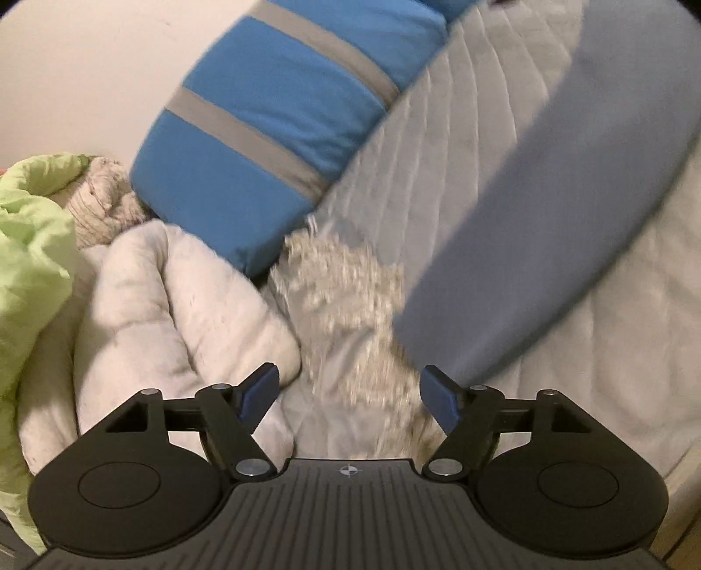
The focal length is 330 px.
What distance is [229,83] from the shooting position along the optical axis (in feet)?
1.335

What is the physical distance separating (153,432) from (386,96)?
21.18 inches

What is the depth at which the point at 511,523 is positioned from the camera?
4.1 cm

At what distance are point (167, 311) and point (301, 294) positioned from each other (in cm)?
16.2

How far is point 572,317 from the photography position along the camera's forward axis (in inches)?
5.87

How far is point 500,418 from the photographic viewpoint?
0.273 feet

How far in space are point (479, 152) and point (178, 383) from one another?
1.133 feet

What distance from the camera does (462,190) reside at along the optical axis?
274 millimetres

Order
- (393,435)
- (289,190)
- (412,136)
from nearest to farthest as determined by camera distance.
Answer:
(393,435) → (412,136) → (289,190)

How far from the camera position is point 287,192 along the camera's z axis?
47.0 cm

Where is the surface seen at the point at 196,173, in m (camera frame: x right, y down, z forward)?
(-0.234, -0.185, 0.437)

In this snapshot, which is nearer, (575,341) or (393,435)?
(575,341)

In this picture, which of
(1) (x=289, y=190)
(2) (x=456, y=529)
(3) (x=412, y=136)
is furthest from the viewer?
(1) (x=289, y=190)

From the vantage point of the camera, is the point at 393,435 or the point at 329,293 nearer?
the point at 393,435

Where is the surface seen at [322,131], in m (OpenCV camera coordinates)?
(-0.040, -0.245, 0.449)

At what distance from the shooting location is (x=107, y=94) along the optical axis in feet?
1.914

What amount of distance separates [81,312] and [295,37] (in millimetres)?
493

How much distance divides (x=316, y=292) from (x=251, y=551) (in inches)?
12.99

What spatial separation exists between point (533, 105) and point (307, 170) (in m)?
0.337

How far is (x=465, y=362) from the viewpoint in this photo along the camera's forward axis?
188mm

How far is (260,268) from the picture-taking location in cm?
50.9

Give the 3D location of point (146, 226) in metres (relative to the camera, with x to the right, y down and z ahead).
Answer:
(-0.300, -0.102, 0.409)
